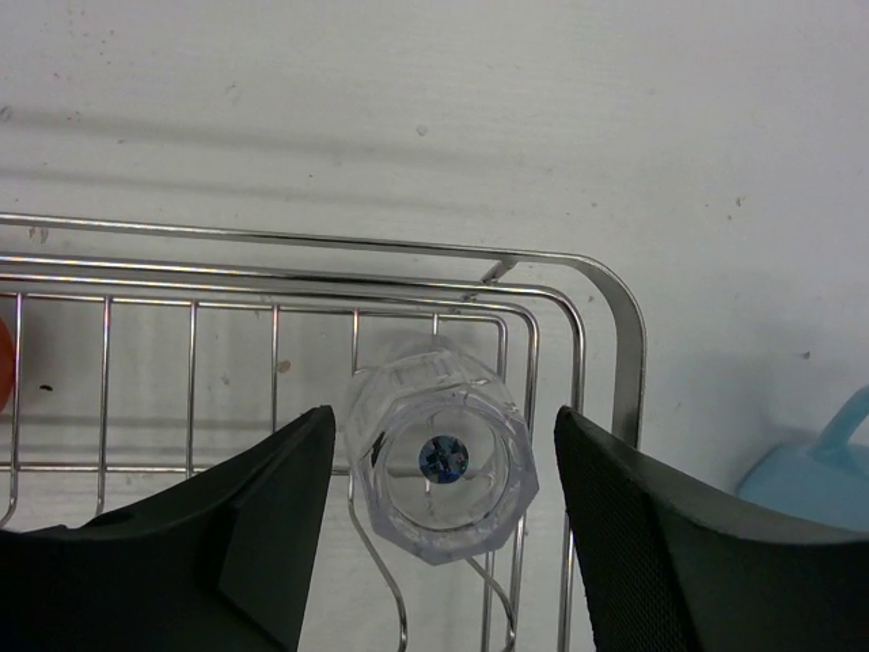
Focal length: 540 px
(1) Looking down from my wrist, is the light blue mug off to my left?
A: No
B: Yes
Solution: A
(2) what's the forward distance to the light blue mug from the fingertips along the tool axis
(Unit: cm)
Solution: 1.1 centimetres.
